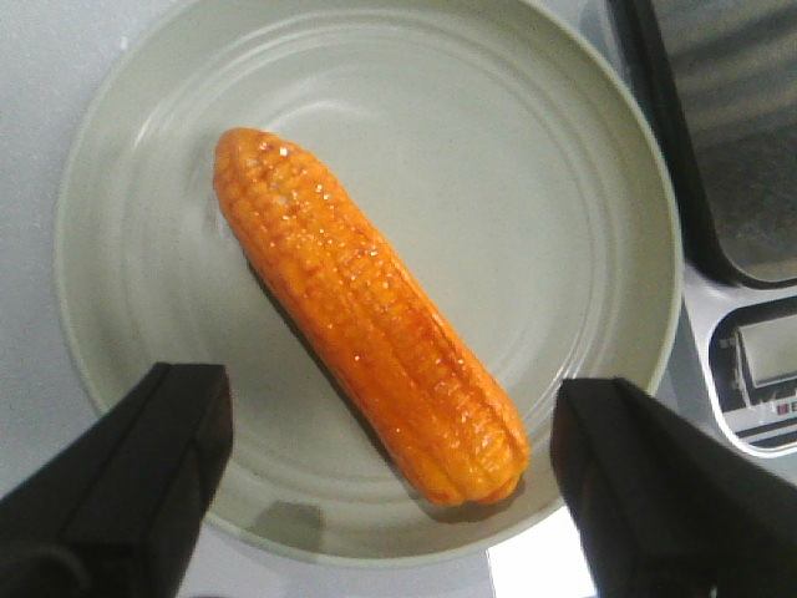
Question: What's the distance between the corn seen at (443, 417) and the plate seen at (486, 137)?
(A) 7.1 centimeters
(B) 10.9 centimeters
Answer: (B) 10.9 centimeters

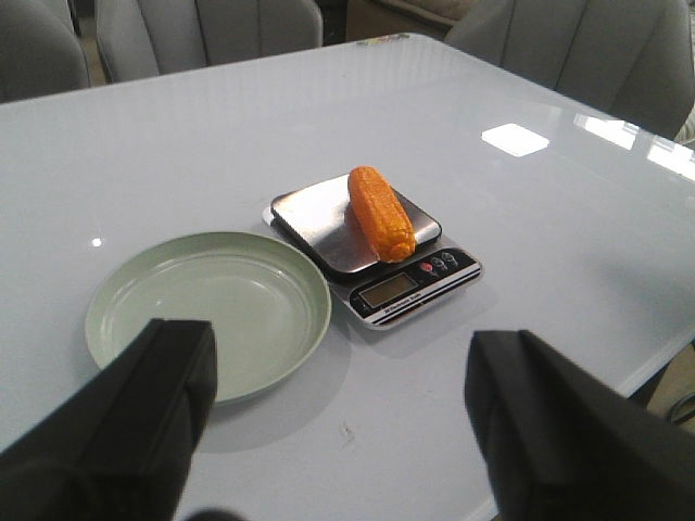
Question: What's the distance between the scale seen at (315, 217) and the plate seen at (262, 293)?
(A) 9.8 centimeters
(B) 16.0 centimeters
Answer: (A) 9.8 centimeters

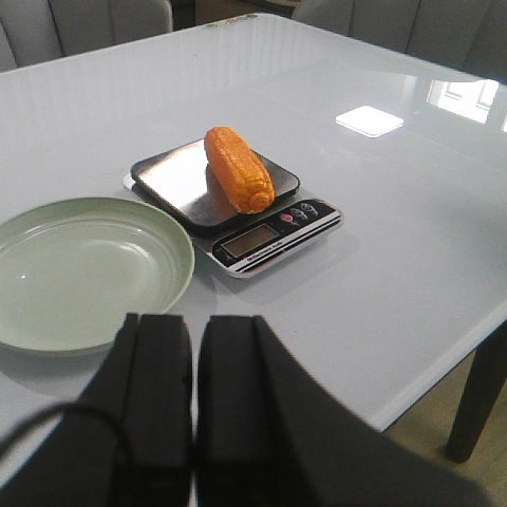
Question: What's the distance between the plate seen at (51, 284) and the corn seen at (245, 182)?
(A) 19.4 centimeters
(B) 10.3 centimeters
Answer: (A) 19.4 centimeters

